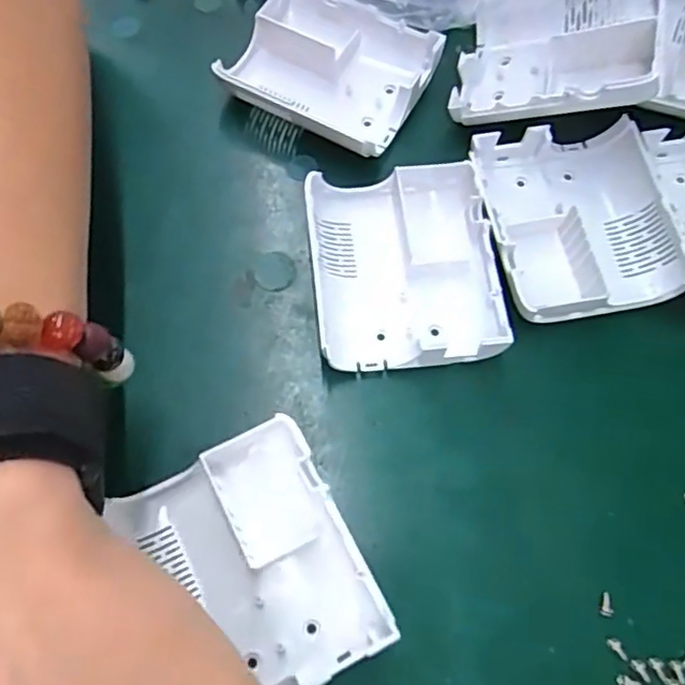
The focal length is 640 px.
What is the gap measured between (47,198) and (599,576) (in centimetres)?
21.7

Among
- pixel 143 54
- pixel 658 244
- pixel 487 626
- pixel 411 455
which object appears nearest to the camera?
pixel 487 626

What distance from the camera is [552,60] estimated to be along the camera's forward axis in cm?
27.7

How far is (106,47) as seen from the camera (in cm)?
29.4

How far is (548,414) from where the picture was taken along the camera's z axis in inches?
9.32

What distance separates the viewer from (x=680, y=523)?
0.735ft

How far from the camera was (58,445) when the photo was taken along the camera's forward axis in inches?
5.54

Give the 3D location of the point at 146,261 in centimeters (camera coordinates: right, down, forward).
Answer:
(-7.8, -3.2, 25.1)

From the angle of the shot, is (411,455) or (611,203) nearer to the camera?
(411,455)

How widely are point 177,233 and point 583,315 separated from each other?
0.539 feet

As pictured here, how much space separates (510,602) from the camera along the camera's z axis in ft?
0.698

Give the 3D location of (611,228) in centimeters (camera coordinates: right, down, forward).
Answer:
(11.1, -4.7, 26.5)

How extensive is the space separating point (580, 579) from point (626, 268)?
123 millimetres

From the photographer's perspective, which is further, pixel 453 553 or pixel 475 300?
pixel 475 300

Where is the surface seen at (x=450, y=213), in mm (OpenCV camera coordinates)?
(44, -52, 258)

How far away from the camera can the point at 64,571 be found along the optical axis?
0.454 feet

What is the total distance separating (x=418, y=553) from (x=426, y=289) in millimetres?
98

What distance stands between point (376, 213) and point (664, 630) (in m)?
0.182

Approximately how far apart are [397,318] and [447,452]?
0.054 meters

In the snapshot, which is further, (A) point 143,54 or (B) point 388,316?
(A) point 143,54

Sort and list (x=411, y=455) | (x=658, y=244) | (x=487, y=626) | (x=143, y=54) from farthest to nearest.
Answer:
(x=143, y=54), (x=658, y=244), (x=411, y=455), (x=487, y=626)

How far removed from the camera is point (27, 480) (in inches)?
5.37

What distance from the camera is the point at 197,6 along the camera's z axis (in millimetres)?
303
